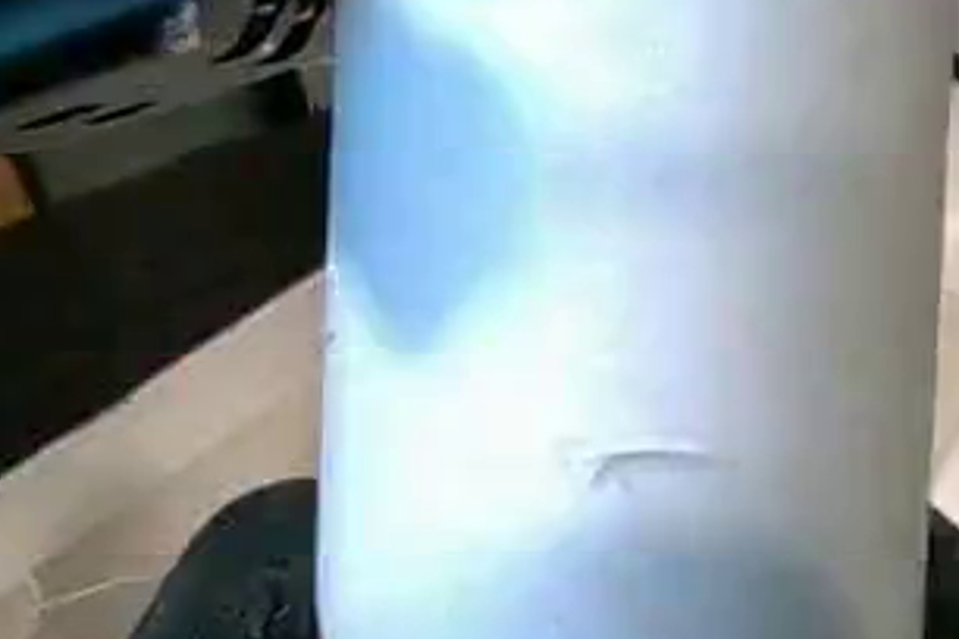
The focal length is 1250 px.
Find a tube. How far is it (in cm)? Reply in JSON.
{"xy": [647, 45], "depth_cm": 7.1}
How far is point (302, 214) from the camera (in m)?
0.662
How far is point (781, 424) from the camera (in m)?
0.074
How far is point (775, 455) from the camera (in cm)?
7.4
